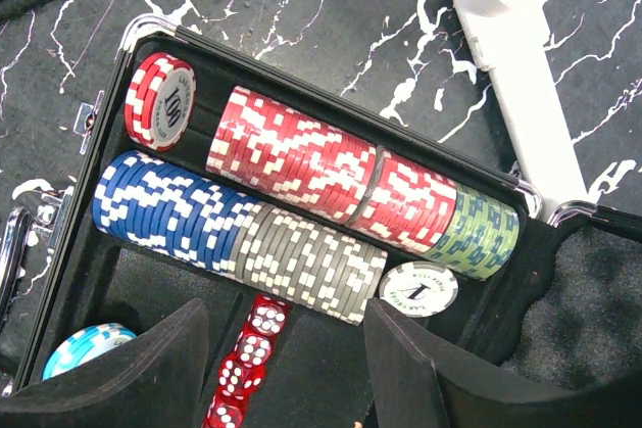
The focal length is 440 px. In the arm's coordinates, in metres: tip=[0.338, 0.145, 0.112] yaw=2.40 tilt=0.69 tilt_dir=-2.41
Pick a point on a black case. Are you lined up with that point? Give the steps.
Black case: pixel (115, 283)
Where the gripper would land if it went straight down: (278, 271)
Offset right in the picture ≈ -0.083 m
Offset up in the picture ≈ -0.013 m
Picture right, in the arm's axes = (cos(yaw), sin(yaw)) = (cos(2.40), sin(2.40)) = (-0.737, 0.675)
Picture up, in the arm's axes = (-sin(yaw), cos(yaw)) = (-0.675, -0.737)
Move = offset right · picture right + offset up · picture up = -0.083 · (-0.737, 0.675) + (-0.013) · (-0.675, -0.737) = (0.070, -0.046) m
Goal = tip + move = (0.338, 0.145) + (0.070, -0.046) = (0.408, 0.099) m
Distance to move = √(0.070² + (-0.046)²) = 0.084 m
Lined up (within 0.02 m)? 0.084 ≥ 0.02, so no
